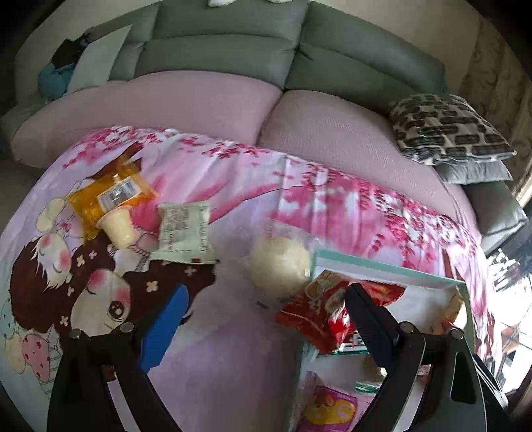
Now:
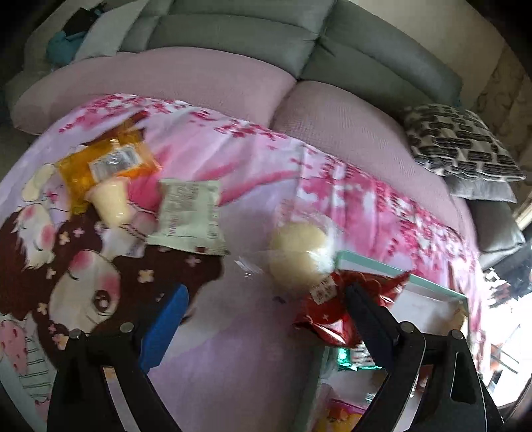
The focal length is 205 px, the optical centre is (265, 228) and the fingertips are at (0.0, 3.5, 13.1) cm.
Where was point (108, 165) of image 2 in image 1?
[112, 197]
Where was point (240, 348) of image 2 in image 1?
[234, 344]
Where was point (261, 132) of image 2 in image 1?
[245, 150]
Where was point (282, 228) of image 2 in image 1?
[265, 237]
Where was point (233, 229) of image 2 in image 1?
[222, 241]
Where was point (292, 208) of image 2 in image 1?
[275, 217]
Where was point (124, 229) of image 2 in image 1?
[131, 249]
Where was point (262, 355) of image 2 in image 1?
[254, 349]
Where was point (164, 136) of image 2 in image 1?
[157, 165]
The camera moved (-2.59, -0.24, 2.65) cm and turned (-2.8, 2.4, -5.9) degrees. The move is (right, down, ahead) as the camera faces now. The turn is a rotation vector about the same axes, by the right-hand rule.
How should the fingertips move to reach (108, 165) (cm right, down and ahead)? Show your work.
In image 1: (112, 197)
Lens distortion: too large to triangulate
Depth ≈ 13.8 cm
Right of the camera ≈ -14.2 cm
Down from the camera ≈ -5.7 cm
From the fingertips = (right, down, depth) - fingertips = (-14.2, -5.7, 13.8) - (0.0, 3.5, 13.1) = (-14.2, -9.2, 0.7) cm
Between the fingers? no
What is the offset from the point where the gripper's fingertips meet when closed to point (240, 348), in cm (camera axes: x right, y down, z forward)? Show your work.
In image 1: (234, 344)
Lens distortion: too large to triangulate
Depth ≈ 13.8 cm
Right of the camera ≈ -1.9 cm
Down from the camera ≈ 9.3 cm
From the fingertips = (right, down, depth) - fingertips = (-1.9, 9.3, 13.8) - (0.0, 3.5, 13.1) = (-1.9, 5.8, 0.7) cm
Between the fingers? no
